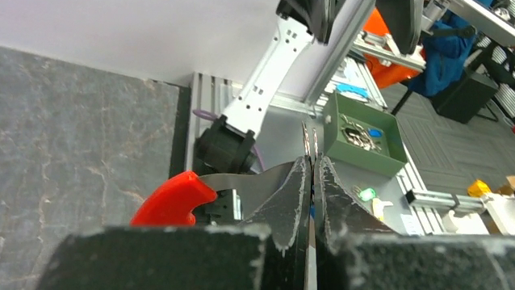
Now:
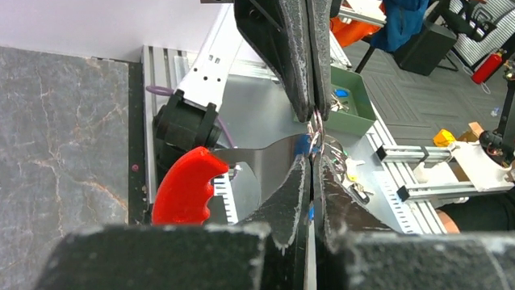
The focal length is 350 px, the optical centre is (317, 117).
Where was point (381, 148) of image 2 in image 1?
[410, 191]
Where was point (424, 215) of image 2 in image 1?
hidden
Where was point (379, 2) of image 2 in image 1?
[420, 47]
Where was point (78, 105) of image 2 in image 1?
[132, 121]
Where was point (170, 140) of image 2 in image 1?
[209, 161]
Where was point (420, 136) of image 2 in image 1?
[453, 185]
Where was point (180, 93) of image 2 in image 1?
[223, 118]
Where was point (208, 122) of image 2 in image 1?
[245, 148]
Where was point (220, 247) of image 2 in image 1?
on the gripper
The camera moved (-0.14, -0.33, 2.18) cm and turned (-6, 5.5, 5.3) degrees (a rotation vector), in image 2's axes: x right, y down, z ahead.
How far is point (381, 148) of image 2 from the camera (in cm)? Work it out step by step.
Same point in image 1: (410, 191)
Lens distortion: small
Without the rotation = (410, 191) rotated by (6, -5.5, -5.3) degrees = (378, 145)
Parallax in x = 378 - 381 = -3 px, too small to triangulate
Depth: about 83.6 cm
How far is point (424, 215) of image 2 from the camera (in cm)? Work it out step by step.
Same point in image 1: hidden, so can't triangulate
Depth: about 76.7 cm
